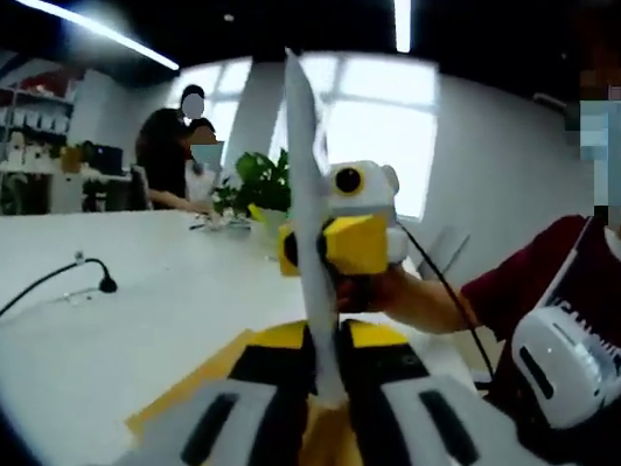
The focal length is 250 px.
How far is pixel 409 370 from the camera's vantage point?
6.9 cm

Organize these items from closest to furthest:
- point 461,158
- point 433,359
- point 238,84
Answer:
point 433,359
point 461,158
point 238,84

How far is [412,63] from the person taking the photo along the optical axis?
6.842 ft

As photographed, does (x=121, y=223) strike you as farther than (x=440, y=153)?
No

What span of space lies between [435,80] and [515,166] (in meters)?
1.28

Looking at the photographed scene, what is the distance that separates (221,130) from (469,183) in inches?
121.97

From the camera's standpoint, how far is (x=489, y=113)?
72.67 inches

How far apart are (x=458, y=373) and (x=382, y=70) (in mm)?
2868

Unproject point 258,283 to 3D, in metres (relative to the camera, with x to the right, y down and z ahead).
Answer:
(-0.120, 0.116, 0.547)

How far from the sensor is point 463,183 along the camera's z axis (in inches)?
80.36

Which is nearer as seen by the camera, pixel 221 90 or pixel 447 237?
pixel 447 237

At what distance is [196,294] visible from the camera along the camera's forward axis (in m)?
0.42

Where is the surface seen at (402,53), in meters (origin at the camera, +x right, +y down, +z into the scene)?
(1.028, -2.065, 2.110)

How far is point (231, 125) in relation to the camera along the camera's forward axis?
2.89 m

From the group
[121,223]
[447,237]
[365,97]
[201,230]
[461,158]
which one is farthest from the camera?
[365,97]

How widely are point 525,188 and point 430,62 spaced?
176.5 cm

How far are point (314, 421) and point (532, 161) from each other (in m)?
2.94

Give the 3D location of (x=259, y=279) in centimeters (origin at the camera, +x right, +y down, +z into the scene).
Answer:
(-12.1, 11.1, 56.5)

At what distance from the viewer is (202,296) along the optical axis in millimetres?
420

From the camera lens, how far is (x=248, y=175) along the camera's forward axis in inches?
36.24

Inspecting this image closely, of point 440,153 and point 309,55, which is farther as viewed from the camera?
point 309,55

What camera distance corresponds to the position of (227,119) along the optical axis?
2.92 m

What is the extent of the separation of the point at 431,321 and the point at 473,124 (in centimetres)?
252.9
